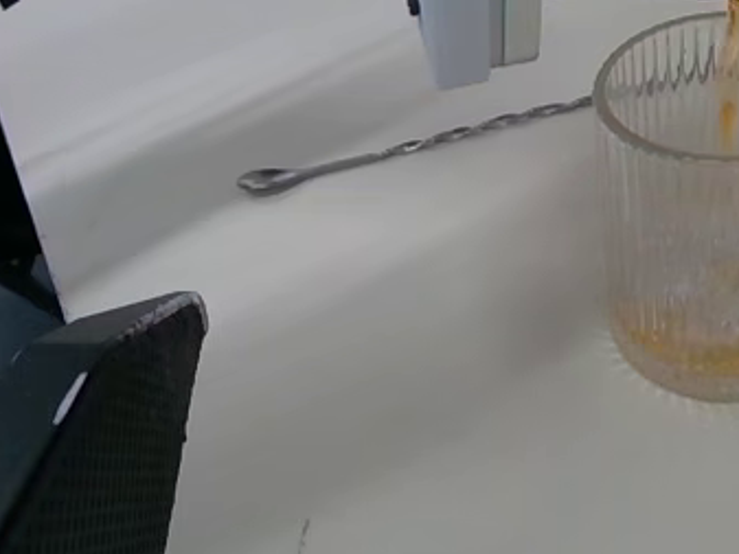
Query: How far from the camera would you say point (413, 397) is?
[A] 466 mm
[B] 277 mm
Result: [B]
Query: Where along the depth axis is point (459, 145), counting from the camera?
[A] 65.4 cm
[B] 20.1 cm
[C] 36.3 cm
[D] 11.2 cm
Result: [C]
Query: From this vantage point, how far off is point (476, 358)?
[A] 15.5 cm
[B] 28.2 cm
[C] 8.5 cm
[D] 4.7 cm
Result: [B]
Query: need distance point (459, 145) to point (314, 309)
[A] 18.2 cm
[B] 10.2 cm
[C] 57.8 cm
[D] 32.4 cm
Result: [B]
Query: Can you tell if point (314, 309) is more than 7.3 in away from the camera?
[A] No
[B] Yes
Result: [B]
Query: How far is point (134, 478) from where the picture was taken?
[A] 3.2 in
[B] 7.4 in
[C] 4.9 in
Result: [A]
